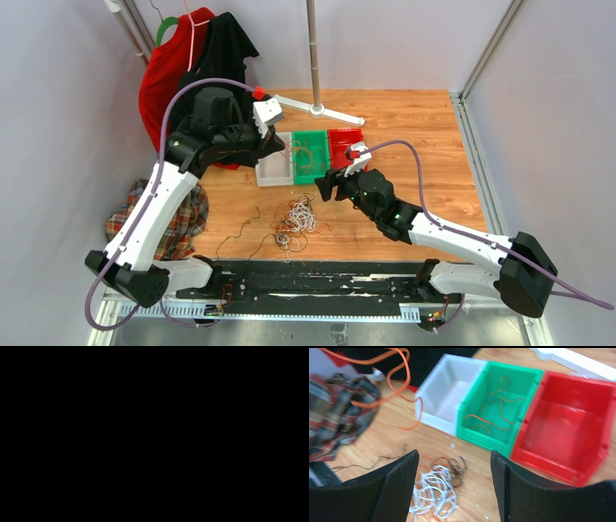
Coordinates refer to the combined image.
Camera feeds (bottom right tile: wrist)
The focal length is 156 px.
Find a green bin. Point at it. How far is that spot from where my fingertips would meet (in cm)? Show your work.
Where the fingertips would meet: at (454, 454), depth ≈ 14.9 cm
Green bin: at (483, 440), depth ≈ 31.1 cm
Ahead = object depth − fingertip depth = 31.1 − 14.9 = 16.2 cm
Right of the fingertips ≈ 5.0 cm
Down from the fingertips ≈ -0.7 cm
Straight-line distance = √(ahead² + right² + down²) = √(16.2² + 5.0² + (-0.7)²) = 17.0 cm
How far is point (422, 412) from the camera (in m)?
0.376
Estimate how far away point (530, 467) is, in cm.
30.0
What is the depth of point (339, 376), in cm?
52.1
